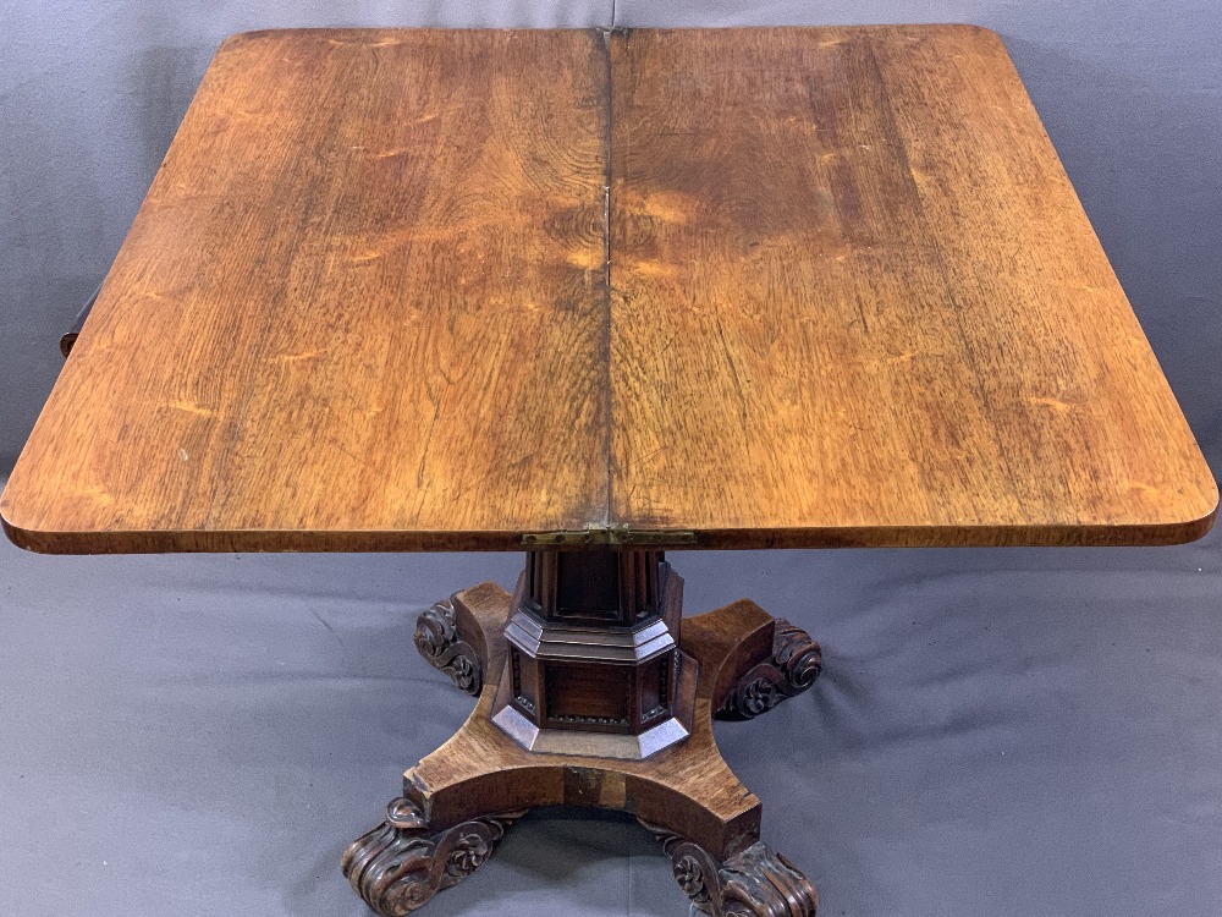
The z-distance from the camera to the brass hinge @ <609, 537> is 1.80 metres.
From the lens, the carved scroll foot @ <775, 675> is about 2.58 metres away.
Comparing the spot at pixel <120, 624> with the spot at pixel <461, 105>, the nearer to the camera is the spot at pixel <461, 105>.
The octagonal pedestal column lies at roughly 2.32 metres from the camera.
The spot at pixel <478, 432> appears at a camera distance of 1.87 metres.
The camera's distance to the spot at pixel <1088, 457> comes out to 1.84 metres.
